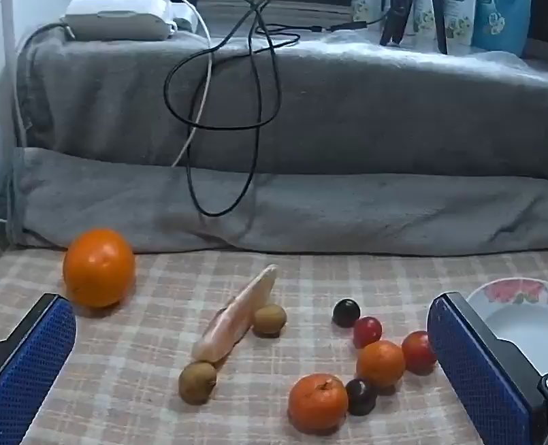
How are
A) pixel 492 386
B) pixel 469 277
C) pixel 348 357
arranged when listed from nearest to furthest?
pixel 492 386, pixel 348 357, pixel 469 277

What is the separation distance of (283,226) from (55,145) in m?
0.272

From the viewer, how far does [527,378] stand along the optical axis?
70 mm

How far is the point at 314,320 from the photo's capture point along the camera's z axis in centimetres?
35.9

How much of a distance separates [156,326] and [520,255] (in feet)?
1.356

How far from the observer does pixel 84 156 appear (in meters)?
0.436

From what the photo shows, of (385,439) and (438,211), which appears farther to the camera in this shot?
(438,211)

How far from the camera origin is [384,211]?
1.403 ft

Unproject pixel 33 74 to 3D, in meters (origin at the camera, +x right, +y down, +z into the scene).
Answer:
(-0.261, -0.155, 0.378)

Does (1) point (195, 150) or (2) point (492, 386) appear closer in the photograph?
(2) point (492, 386)

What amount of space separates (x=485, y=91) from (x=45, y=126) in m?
0.493

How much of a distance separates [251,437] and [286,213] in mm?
228

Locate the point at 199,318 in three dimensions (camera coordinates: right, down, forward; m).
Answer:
(-0.063, 0.084, 0.351)

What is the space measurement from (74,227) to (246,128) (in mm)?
208

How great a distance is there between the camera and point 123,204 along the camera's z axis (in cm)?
41.5

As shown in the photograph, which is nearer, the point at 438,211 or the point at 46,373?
the point at 46,373

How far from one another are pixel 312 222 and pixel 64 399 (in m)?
0.282

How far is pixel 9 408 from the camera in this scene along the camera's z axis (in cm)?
6.8

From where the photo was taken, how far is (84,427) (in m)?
0.242

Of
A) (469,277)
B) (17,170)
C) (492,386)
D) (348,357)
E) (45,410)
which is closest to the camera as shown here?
(492,386)

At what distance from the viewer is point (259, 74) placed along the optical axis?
1.292 feet

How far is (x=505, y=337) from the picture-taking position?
0.328 metres

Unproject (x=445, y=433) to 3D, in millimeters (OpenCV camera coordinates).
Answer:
(124, 155, 258)
